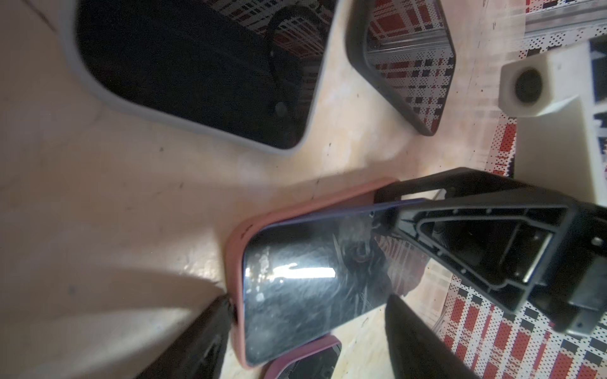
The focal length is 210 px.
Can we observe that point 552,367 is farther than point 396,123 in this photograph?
Yes

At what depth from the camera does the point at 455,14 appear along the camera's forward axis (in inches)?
7.75

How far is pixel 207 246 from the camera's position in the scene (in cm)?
8.5

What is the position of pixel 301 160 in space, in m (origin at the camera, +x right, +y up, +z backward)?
(-0.003, 0.012, -0.107)

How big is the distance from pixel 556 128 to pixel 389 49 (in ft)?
0.345

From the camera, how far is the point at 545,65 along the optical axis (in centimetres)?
11.9

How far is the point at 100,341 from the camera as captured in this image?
2.66 inches

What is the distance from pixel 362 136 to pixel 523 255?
10.8cm

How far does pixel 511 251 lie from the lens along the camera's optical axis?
0.122 meters

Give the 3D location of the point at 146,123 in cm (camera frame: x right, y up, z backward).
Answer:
(-4.8, 1.8, -6.3)

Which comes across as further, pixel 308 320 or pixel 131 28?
pixel 308 320

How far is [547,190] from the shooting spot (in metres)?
0.114

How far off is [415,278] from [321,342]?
9.4 cm

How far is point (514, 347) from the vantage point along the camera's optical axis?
54.1 cm

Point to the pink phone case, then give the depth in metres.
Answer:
[234,262], 0.086 metres

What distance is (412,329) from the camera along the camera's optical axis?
0.238 feet

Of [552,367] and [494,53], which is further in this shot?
[552,367]

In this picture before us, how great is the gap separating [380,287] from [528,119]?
0.454ft
